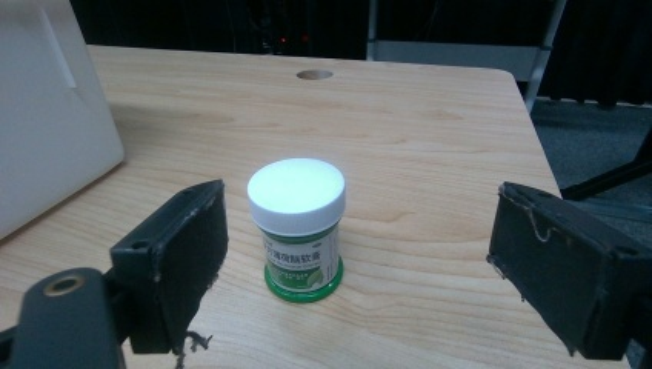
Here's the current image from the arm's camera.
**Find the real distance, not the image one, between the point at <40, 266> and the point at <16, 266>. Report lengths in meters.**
~0.013 meters

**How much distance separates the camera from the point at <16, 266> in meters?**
~0.175 meters

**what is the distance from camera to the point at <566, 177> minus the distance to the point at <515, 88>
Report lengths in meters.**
~0.846 meters

